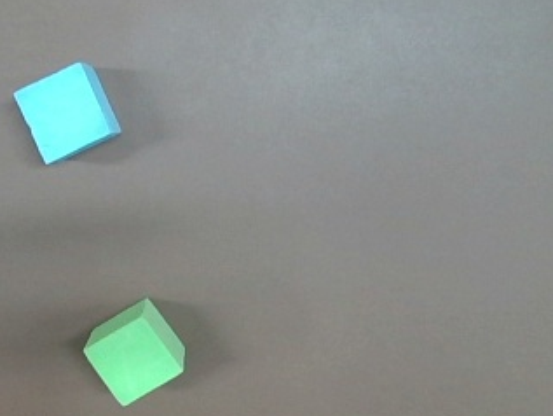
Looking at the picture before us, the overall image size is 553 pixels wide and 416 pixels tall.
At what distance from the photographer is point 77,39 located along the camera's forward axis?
56.2cm

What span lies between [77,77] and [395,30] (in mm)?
268

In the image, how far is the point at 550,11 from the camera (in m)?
0.60

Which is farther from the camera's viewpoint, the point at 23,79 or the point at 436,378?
the point at 436,378

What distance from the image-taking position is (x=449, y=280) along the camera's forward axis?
622 mm

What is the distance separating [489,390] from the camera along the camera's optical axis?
0.64 meters

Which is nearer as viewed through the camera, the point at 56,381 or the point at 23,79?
the point at 23,79

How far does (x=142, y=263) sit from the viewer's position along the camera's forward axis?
1.946 feet

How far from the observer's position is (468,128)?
1.984 ft

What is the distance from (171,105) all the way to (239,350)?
0.23 m

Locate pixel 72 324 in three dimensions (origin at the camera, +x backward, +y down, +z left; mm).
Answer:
(-595, 105, 185)

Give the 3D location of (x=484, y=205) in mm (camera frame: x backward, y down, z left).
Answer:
(-615, -2, -179)

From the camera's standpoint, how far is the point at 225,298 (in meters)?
0.60

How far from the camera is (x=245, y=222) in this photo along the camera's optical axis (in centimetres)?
59.7

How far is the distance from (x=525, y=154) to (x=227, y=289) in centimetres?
28.4

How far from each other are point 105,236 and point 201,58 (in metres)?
0.18

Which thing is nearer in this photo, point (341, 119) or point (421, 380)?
point (341, 119)

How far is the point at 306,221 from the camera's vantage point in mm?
602

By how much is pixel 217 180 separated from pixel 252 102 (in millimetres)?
74

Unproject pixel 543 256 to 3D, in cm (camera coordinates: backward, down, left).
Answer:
(-62.7, 4.3, -23.4)

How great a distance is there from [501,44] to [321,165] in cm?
18.1
